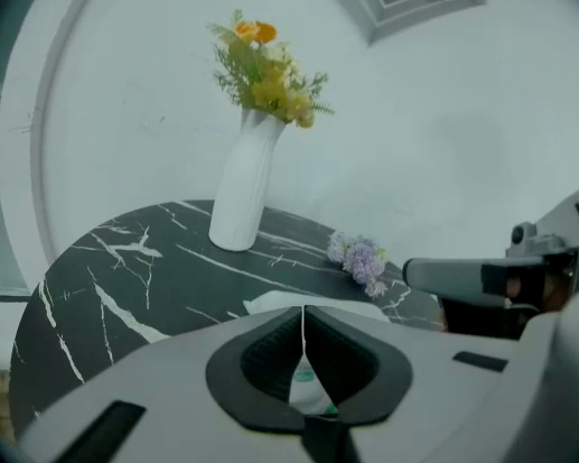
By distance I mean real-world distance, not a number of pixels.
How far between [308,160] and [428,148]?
0.47 meters

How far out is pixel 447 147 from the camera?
39.4cm

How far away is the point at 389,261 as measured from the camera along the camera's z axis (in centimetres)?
54.5

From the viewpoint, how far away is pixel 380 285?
1.047ft

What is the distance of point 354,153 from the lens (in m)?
0.65

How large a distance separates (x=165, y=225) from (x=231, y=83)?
280 millimetres

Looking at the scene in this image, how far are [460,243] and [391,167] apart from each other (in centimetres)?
36.3

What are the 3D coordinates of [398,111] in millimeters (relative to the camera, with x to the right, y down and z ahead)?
(417, -472, 496)

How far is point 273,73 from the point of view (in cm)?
19.0

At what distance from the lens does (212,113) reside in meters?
0.38

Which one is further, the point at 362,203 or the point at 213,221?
the point at 362,203

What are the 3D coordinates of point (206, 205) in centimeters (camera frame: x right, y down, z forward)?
(-23.7, -7.3, 45.8)

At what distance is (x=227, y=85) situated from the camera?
19.3cm

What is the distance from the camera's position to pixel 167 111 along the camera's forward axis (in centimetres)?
31.3

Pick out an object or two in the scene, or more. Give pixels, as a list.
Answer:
- pack [307,383]

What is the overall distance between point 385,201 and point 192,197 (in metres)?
0.65

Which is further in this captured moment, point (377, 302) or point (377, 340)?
point (377, 302)

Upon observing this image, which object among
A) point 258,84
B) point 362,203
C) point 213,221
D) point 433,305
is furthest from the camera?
point 362,203
